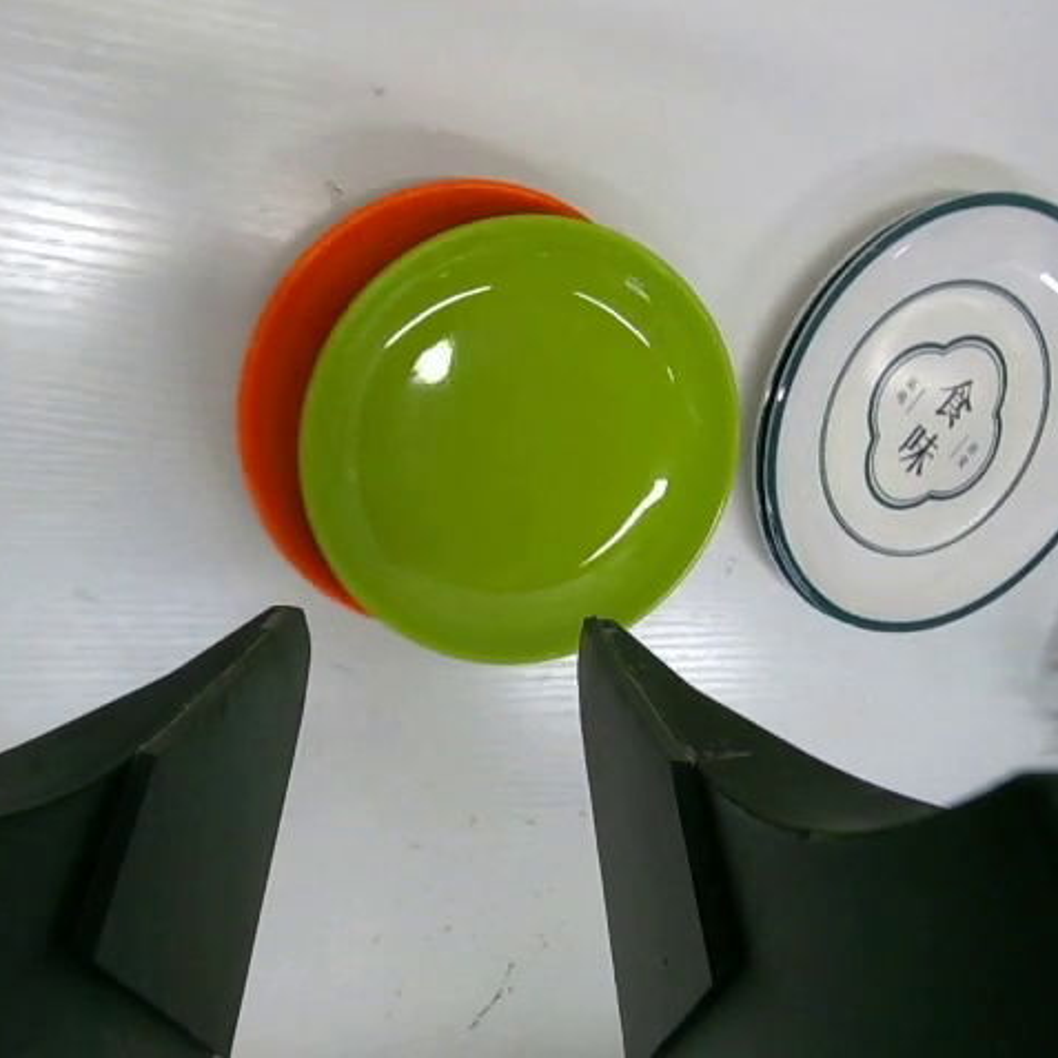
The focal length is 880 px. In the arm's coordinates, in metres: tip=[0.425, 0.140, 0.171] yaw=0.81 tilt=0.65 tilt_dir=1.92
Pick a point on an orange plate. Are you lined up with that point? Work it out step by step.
Orange plate: pixel (400, 220)
Where the gripper would land, going straight down: (316, 458)
Error right in the image ≈ 0.028 m
Error up in the image ≈ 0.071 m
Image right, in the arm's axes = (cos(yaw), sin(yaw)) = (cos(0.81), sin(0.81)) = (0.689, 0.724)
Image up, in the arm's axes = (-sin(yaw), cos(yaw)) = (-0.724, 0.689)
Move = error right × image right + error up × image up = 0.028 × (0.689, 0.724) + 0.071 × (-0.724, 0.689) = (-0.032, 0.069) m
Goal = tip + move = (0.425, 0.140) + (-0.032, 0.069) = (0.393, 0.209) m
Distance to move = √((-0.032)² + 0.069²) = 0.076 m
Lined up (within 0.02 m)? 0.076 ≥ 0.02, so no
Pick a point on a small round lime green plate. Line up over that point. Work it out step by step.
Small round lime green plate: pixel (520, 426)
Where the gripper would land, going straight down: (316, 458)
Error right in the image ≈ 0.071 m
Error up in the image ≈ 0.004 m
Image right, in the arm's axes = (cos(yaw), sin(yaw)) = (cos(0.81), sin(0.81)) = (0.689, 0.724)
Image up, in the arm's axes = (-sin(yaw), cos(yaw)) = (-0.724, 0.689)
Move = error right × image right + error up × image up = 0.071 × (0.689, 0.724) + 0.004 × (-0.724, 0.689) = (0.046, 0.054) m
Goal = tip + move = (0.425, 0.140) + (0.046, 0.054) = (0.471, 0.194) m
Distance to move = √(0.046² + 0.054²) = 0.071 m
Lined up already (within 0.02 m)? 0.071 ≥ 0.02, so no
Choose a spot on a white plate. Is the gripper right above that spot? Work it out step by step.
White plate: pixel (943, 409)
Where the gripper would land, going straight down: (316, 458)
Error right in the image ≈ 0.263 m
Error up in the image ≈ 0.002 m
Image right, in the arm's axes = (cos(yaw), sin(yaw)) = (cos(0.81), sin(0.81)) = (0.689, 0.724)
Image up, in the arm's axes = (-sin(yaw), cos(yaw)) = (-0.724, 0.689)
Move = error right × image right + error up × image up = 0.263 × (0.689, 0.724) + 0.002 × (-0.724, 0.689) = (0.180, 0.192) m
Goal = tip + move = (0.425, 0.140) + (0.180, 0.192) = (0.605, 0.332) m
Distance to move = √(0.180² + 0.192²) = 0.263 m
Lined up (within 0.02 m)? 0.263 ≥ 0.02, so no
